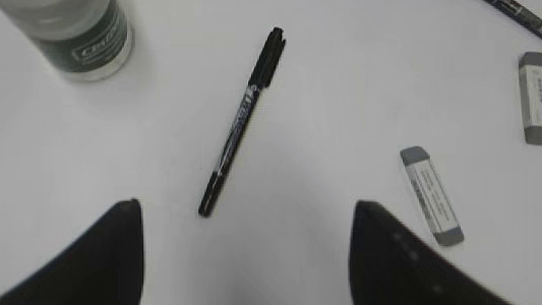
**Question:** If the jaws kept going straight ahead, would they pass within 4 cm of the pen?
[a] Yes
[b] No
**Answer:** [b]

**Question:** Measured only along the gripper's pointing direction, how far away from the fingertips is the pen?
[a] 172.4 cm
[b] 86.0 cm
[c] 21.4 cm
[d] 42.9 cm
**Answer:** [c]

